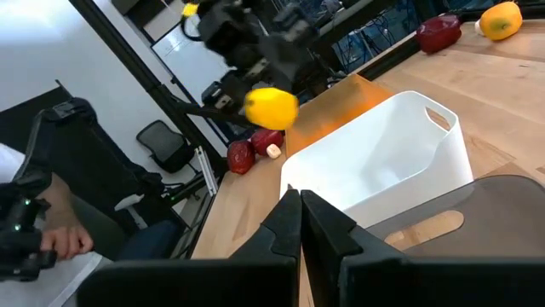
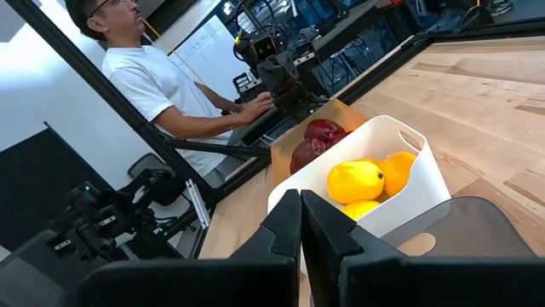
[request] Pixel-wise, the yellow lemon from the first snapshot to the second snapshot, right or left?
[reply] right
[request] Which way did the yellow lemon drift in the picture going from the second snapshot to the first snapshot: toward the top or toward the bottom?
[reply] toward the top
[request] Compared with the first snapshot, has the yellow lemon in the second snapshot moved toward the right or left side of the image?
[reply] right
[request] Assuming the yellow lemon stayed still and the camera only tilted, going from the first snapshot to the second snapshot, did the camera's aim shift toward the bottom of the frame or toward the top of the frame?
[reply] toward the top of the frame
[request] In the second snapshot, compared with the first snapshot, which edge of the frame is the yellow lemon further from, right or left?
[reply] left
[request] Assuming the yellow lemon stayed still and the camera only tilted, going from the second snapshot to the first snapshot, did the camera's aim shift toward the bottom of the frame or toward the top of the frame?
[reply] toward the bottom of the frame
